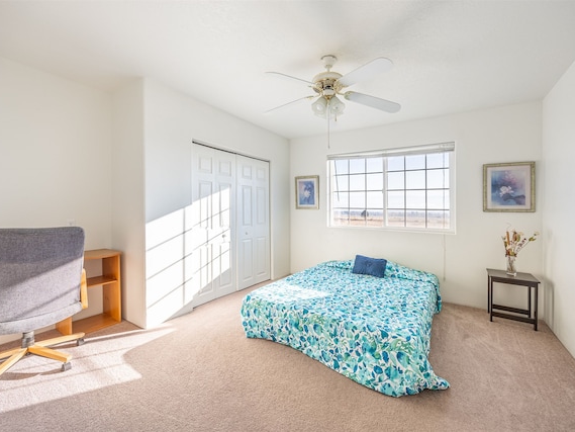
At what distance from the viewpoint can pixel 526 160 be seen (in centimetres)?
327

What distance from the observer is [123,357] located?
94.7 inches

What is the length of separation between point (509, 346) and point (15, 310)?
13.3 feet

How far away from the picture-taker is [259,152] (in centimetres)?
444

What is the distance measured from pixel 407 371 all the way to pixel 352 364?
0.42 metres

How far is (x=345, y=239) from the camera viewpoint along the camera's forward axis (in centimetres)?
457

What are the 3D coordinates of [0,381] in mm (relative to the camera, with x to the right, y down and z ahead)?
(-2101, 1215, 2076)

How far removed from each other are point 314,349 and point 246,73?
2.64 m

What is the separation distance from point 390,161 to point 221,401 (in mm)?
3740

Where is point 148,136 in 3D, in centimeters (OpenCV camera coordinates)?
(-146, -84, 294)

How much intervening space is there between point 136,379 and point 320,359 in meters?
1.43

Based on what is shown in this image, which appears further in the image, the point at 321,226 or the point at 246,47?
the point at 321,226

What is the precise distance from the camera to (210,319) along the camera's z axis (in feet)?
10.5

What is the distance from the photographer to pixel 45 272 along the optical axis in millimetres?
2057

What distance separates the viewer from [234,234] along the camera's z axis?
163 inches

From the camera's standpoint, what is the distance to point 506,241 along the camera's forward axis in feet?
10.7

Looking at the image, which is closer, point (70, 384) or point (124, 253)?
point (70, 384)

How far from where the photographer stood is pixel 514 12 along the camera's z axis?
6.01 ft

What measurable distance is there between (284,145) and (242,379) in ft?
12.7

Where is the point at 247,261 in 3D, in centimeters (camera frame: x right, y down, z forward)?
(-63, 71, 437)

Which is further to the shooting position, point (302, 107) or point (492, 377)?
point (302, 107)

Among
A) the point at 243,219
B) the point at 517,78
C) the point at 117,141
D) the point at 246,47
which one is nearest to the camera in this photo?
the point at 246,47

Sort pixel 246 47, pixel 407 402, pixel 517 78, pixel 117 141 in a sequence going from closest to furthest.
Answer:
pixel 407 402
pixel 246 47
pixel 517 78
pixel 117 141
